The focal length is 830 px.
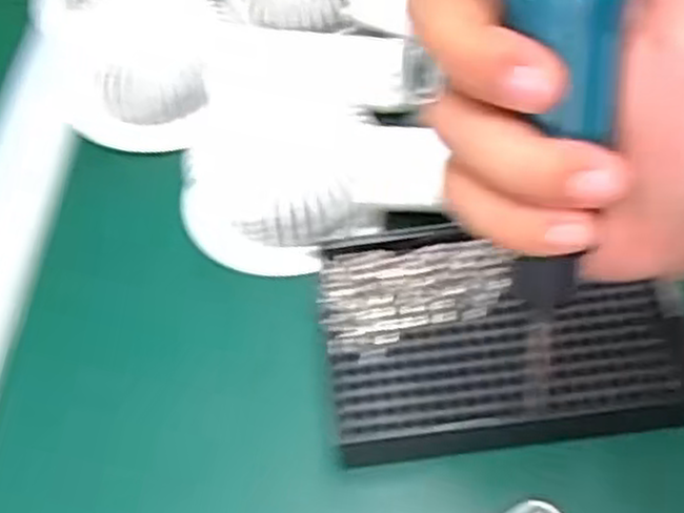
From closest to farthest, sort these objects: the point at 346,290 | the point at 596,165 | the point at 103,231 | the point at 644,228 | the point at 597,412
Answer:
1. the point at 596,165
2. the point at 644,228
3. the point at 597,412
4. the point at 346,290
5. the point at 103,231

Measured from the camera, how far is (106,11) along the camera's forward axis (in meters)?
0.417

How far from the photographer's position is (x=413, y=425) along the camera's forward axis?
1.008 feet

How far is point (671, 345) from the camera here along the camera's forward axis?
0.317 m

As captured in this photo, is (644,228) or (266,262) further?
(266,262)

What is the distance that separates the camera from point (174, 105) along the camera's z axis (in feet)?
1.283

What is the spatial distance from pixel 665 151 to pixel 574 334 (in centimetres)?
12.1

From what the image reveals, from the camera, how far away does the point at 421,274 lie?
34.0 centimetres

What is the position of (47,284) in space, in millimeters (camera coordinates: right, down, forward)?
(-197, 19, 553)

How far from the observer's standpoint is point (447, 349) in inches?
12.75

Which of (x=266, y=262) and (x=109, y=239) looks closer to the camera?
(x=266, y=262)

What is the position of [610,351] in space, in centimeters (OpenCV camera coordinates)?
(10.3, 3.6, 31.7)

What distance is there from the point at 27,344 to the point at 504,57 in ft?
1.455

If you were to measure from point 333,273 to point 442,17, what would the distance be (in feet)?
0.517

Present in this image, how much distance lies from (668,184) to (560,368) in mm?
113

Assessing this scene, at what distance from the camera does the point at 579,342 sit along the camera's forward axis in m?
0.320

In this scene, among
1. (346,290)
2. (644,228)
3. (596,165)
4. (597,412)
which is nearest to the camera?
(596,165)

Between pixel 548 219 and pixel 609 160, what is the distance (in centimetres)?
2.1

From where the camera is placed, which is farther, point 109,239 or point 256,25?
point 109,239

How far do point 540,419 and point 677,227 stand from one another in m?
0.103

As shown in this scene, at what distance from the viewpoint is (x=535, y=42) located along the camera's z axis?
19.8 cm

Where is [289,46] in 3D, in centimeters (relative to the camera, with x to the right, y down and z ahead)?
(-2.6, -10.5, 41.1)

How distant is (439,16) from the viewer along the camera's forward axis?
0.205 metres
